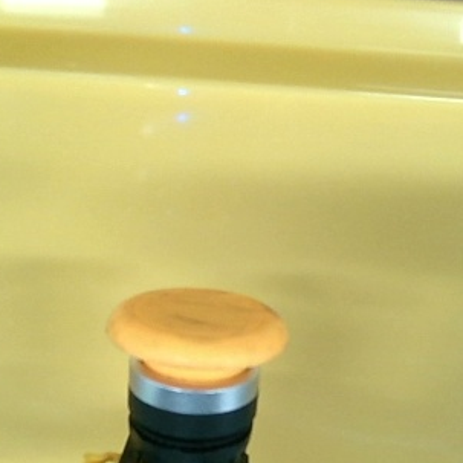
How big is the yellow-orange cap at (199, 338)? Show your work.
Physical size: about 4.0 cm
Opposite edges: (112, 338), (286, 338)
Size in the image = 286 - 112 = 174 px
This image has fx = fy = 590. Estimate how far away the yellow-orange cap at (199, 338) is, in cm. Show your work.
Depth = focal length * physical size / size in the image = 590 * 4.0 / 174 = 13.6 cm
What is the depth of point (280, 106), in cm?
19.6
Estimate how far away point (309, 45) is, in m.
0.170
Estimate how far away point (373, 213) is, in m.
0.211
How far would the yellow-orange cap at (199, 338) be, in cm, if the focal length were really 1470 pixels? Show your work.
Depth = focal length * physical size / size in the image = 1470 * 4.0 / 174 = 33.8 cm
